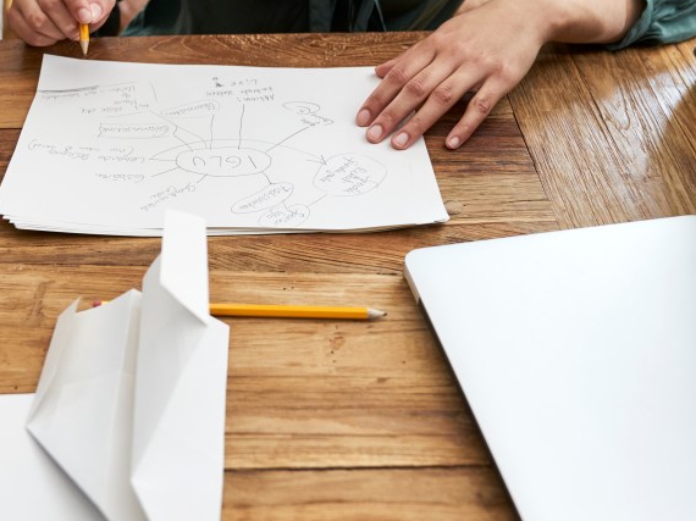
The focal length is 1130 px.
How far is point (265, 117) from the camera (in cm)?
82.3
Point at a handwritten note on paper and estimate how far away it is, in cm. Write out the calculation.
Position in the image: (206, 153)
Edges: (20, 145), (429, 164)
Span in pixels = √((429 - 20)² + (164 - 145)²) = 409 px
Actual span ≈ 28.7 cm
Depth = focal length × actual span / span in pixels = 1130 × 28.7 / 409 = 79.3 cm
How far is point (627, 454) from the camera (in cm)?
58.5
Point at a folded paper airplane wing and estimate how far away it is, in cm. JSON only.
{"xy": [148, 419], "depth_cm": 57.9}
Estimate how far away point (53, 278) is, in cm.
70.3
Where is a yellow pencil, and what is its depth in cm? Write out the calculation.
Position in the image: (288, 311)
Edges: (93, 304), (384, 314)
Span in pixels = √((384 - 93)² + (314 - 304)²) = 291 px
Actual span ≈ 17.3 cm
Depth = focal length × actual span / span in pixels = 1130 × 17.3 / 291 = 67.2 cm
